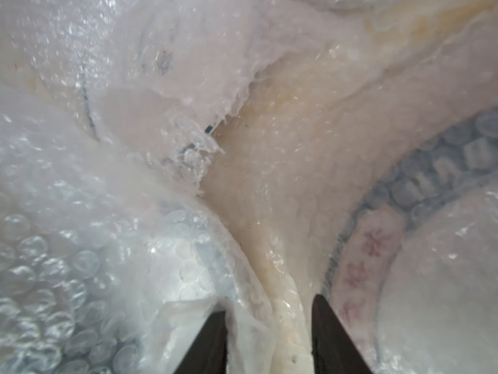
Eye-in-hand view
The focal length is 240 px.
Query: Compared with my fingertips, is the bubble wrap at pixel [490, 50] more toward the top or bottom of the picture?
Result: The bubble wrap at pixel [490, 50] is closer to the top edge than the fingertips.
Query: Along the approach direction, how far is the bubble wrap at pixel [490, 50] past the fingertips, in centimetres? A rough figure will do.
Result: Around 6 cm to go.
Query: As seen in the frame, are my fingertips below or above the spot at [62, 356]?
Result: In the frame, the fingertips are above the spot at [62, 356].
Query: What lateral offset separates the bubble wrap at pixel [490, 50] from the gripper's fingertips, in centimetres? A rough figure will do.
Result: 10 cm right, roughly.
